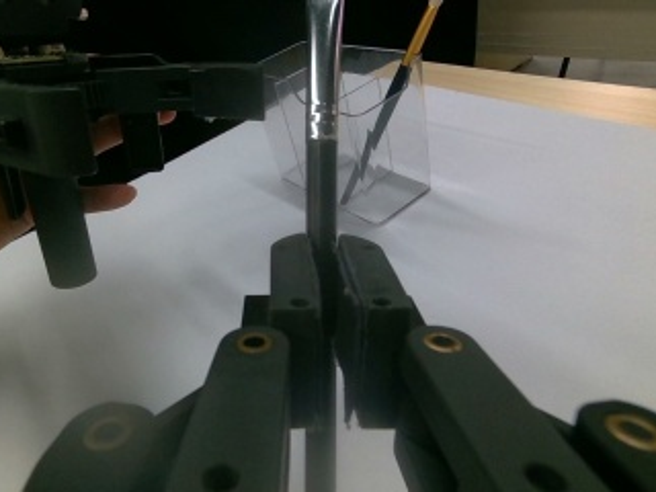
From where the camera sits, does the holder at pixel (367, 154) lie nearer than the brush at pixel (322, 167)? No
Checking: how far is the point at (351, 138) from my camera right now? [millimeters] Approx. 279 mm
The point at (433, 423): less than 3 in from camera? Yes
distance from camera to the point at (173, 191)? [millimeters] Approx. 434 mm
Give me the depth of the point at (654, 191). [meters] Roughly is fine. Approx. 0.29 m
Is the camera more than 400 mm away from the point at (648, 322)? No
